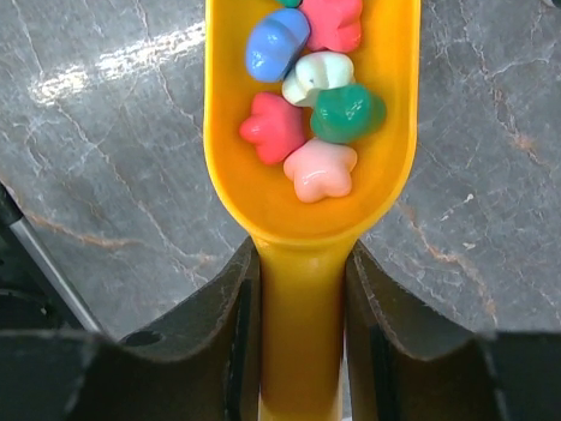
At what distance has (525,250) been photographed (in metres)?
0.388

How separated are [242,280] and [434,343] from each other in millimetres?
49

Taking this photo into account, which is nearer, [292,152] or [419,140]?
[292,152]

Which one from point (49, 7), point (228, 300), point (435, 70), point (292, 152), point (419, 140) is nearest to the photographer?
point (228, 300)

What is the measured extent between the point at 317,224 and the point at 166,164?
230 millimetres

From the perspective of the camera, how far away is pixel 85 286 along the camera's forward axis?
0.393m

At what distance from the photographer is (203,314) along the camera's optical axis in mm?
89

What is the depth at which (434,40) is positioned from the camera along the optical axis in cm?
29.3

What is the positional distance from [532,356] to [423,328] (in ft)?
0.158

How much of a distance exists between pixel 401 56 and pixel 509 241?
1.003ft

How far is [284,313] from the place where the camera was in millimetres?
126

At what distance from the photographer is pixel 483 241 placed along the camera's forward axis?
382 mm

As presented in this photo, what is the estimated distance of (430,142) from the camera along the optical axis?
1.091 ft

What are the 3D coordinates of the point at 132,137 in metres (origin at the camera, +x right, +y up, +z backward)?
(-0.100, 0.050, -0.325)

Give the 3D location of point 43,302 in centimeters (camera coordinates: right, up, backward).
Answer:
(-18.5, -7.2, -38.3)

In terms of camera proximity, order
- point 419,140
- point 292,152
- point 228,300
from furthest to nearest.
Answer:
point 419,140
point 292,152
point 228,300

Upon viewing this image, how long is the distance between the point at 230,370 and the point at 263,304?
47mm

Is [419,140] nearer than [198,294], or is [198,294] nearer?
[198,294]

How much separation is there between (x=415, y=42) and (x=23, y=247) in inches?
13.65

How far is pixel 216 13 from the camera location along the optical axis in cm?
13.2

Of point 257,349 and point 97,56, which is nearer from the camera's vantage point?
point 257,349

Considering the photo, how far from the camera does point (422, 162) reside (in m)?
0.341

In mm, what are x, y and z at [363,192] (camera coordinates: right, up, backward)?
(24, 5, -134)
